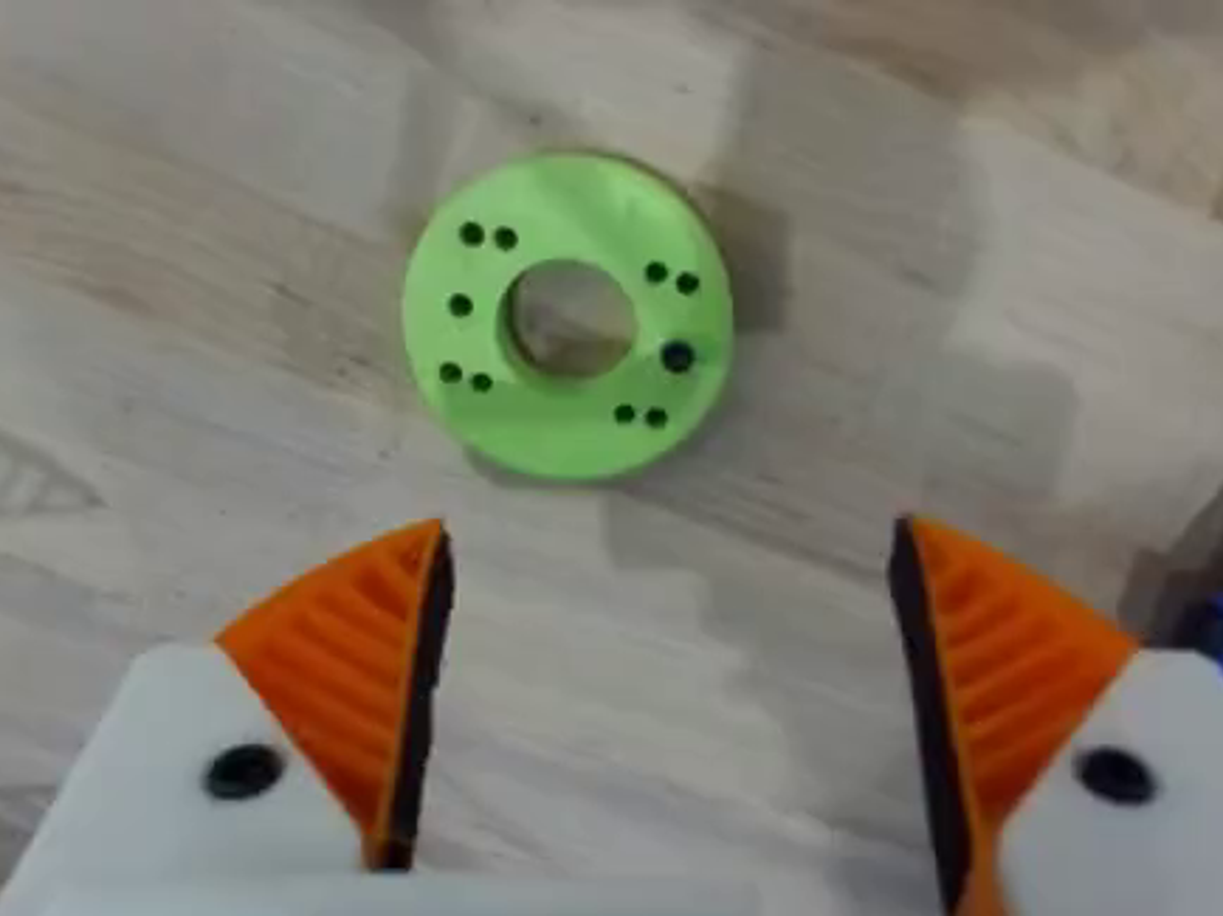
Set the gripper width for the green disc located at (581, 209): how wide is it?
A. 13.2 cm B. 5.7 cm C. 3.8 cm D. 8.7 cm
D
